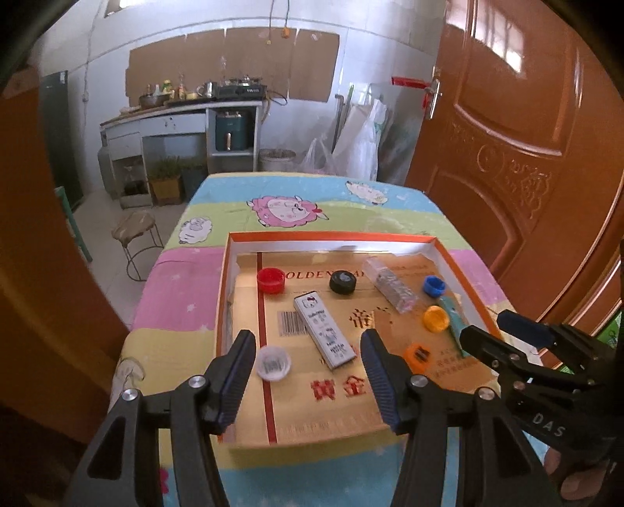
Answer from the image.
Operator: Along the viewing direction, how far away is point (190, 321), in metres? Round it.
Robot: Around 0.21 metres.
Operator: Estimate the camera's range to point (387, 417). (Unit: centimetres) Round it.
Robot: Around 7 centimetres.
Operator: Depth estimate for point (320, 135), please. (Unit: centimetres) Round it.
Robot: Around 173 centimetres.
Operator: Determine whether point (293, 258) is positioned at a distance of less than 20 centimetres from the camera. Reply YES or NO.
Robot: NO.
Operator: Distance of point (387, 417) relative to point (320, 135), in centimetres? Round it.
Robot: Around 204 centimetres.
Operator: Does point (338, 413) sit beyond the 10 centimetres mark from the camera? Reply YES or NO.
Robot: YES.
